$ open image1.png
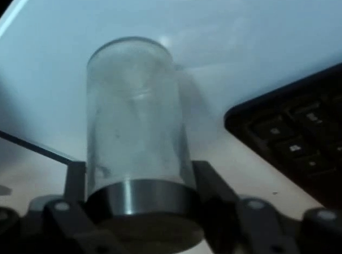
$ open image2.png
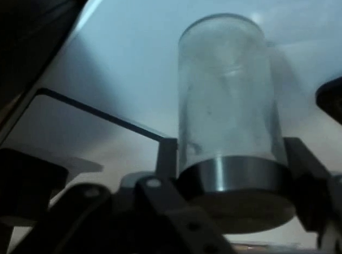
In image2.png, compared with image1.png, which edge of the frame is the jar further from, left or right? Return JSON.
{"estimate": "left"}
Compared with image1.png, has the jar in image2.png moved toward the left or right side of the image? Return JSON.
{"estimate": "right"}
